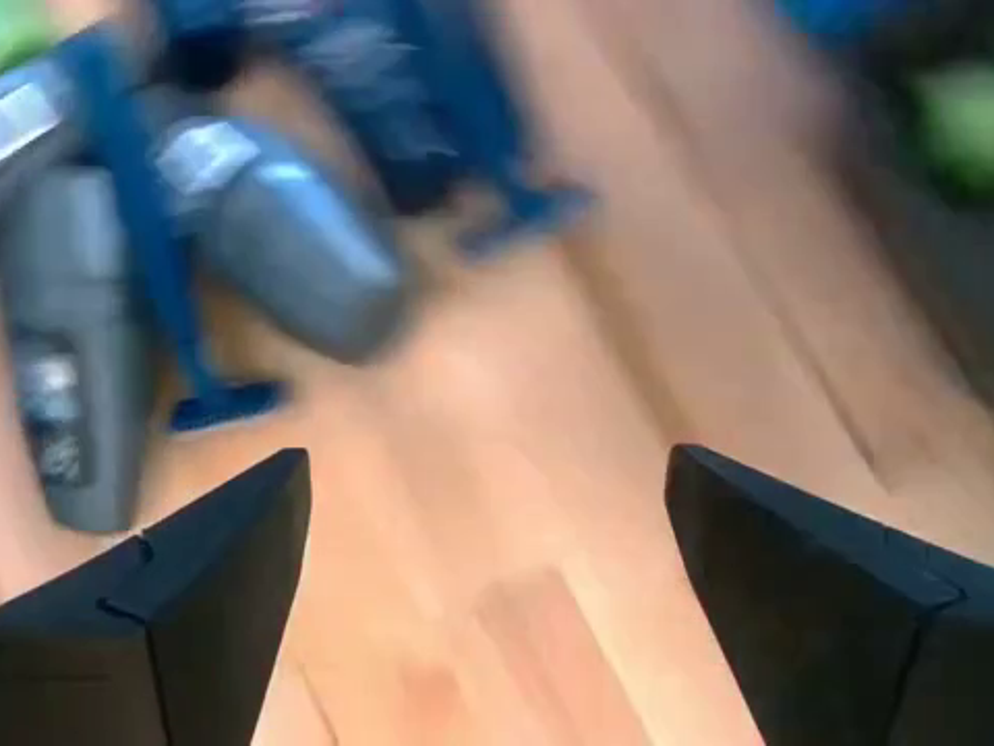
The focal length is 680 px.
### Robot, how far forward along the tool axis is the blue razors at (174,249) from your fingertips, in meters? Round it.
0.10 meters

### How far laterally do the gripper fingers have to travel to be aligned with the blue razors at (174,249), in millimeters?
left: 89 millimeters

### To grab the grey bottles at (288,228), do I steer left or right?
left

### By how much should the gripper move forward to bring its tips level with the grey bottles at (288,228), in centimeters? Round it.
9 centimeters

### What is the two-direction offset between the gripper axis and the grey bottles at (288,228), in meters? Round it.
left: 0.05 meters, up: 0.03 meters

